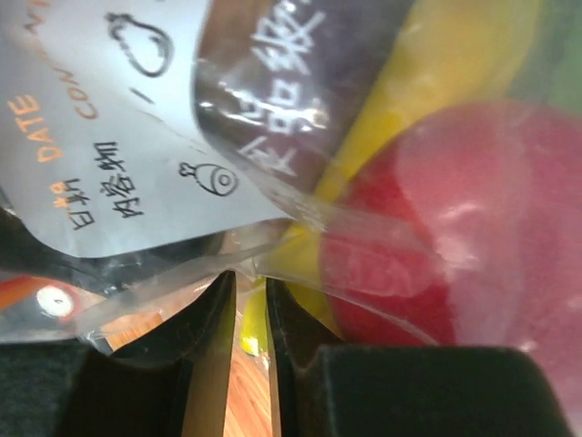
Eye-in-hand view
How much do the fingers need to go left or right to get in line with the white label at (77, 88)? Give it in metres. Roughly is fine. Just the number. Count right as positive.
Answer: -0.05
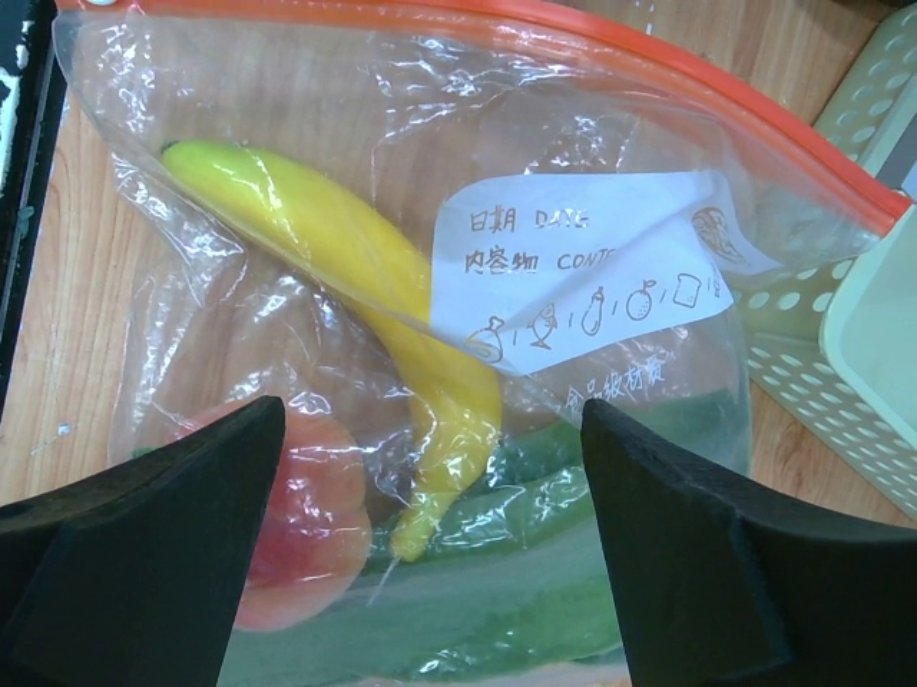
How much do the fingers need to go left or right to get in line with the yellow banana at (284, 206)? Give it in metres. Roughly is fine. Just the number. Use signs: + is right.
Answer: -0.04
